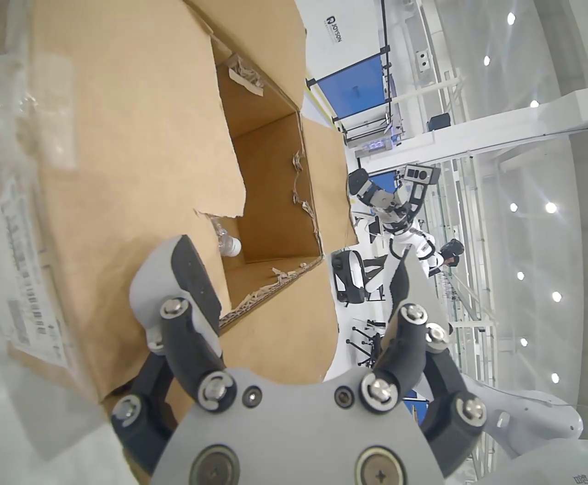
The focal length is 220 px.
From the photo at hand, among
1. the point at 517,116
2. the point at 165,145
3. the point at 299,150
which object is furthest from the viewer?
the point at 517,116

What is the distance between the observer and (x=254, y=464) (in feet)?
0.156

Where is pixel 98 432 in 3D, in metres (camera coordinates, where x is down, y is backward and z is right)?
(0.174, -0.181, -0.184)

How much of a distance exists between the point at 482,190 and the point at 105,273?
21.299 feet

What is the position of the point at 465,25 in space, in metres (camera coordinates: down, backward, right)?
(-4.468, -3.960, 3.422)

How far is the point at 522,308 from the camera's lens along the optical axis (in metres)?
4.662

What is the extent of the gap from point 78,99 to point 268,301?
0.162 m

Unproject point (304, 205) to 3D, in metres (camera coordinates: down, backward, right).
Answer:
(-0.059, -0.346, 0.010)

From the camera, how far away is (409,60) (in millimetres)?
4389

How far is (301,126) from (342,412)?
36.1 cm

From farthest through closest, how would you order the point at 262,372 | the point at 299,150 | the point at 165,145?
the point at 299,150
the point at 262,372
the point at 165,145

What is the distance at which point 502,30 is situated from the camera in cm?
351.3

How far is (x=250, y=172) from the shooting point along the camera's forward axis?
384 mm

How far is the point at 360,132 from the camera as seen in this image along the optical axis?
4.482 m

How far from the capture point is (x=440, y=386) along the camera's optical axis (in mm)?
71

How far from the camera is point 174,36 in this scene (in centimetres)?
12.4

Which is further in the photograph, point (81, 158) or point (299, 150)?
point (299, 150)

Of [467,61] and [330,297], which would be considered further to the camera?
[467,61]

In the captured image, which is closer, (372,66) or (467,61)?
(372,66)

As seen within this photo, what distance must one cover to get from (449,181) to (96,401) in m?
6.325

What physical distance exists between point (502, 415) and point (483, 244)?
5977 mm

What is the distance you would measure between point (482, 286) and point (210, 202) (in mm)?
6755

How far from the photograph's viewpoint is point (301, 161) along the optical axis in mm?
344
